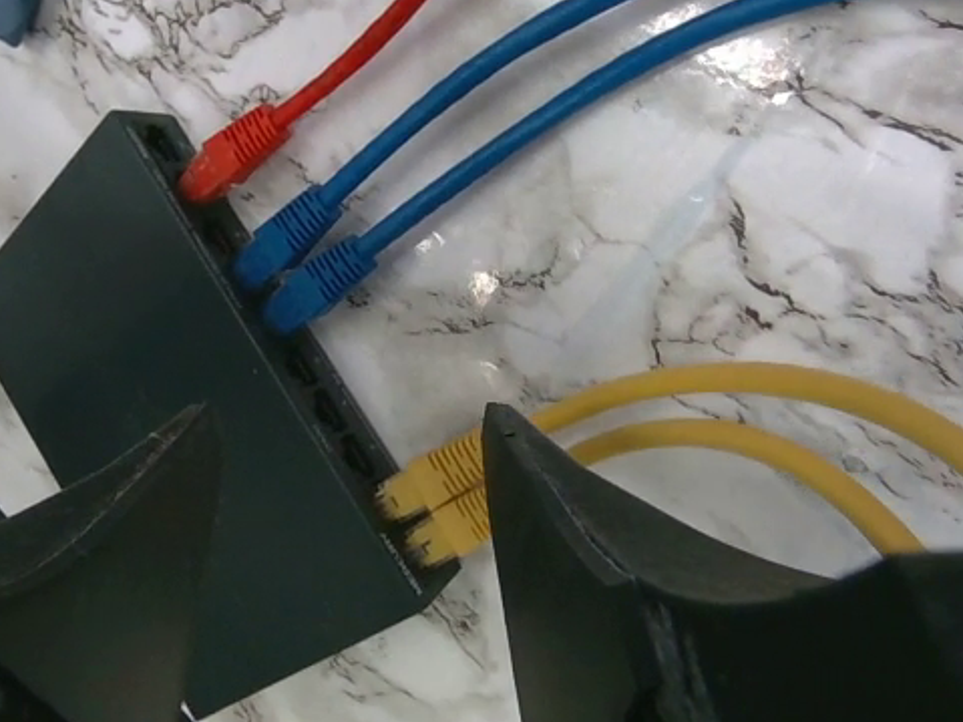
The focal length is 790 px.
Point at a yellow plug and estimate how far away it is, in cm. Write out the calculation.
Position in the image: (437, 477)
Opposite edges: (422, 457), (446, 504)
Size in pixels = √((446 − 422)² + (504 − 457)²) = 53 px
Actual size ≈ 1.3 cm
Depth = focal length × actual size / size in pixels = 790 × 1.3 / 53 = 19.4 cm
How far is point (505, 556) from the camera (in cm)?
12.3
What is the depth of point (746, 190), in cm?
17.0
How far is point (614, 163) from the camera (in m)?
0.182
